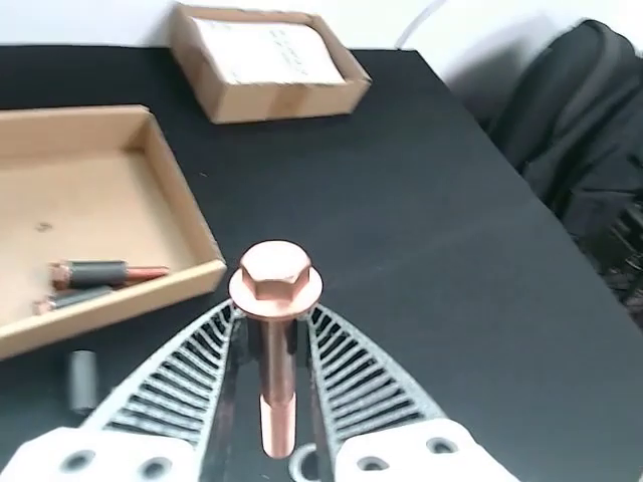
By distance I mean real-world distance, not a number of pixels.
Checking: how far is point 450,337 from point 317,130?
27.2 centimeters.
How far are point 192,298 and point 556,354 from each other?
41.2 centimeters.
How far does the camera sit from point 192,298?
34.4 centimeters.
how far is point 375,249 from point 26,73 in real life
35.0 centimeters.
Camera-to-point 375,249 range?
47.1 centimeters.
